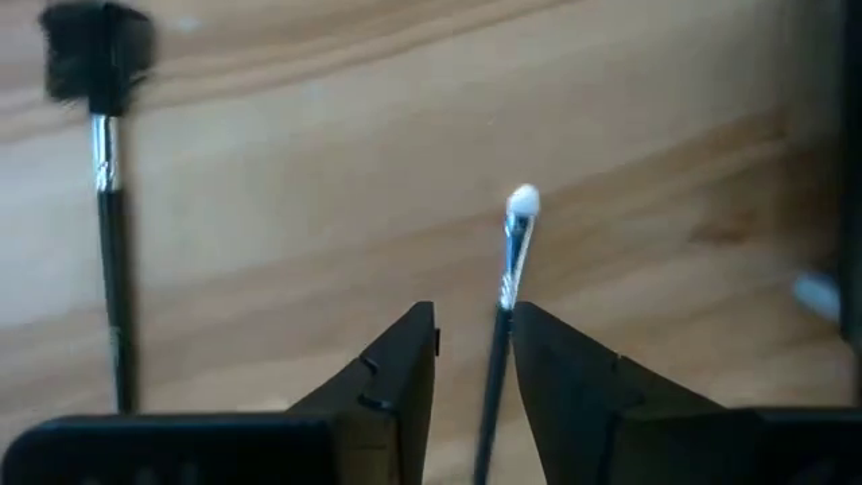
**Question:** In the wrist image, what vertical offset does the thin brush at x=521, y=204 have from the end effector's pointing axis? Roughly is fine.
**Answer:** up by 2cm

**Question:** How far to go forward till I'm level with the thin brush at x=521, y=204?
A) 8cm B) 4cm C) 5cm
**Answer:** B) 4cm

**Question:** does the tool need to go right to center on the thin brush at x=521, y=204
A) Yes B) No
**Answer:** A) Yes

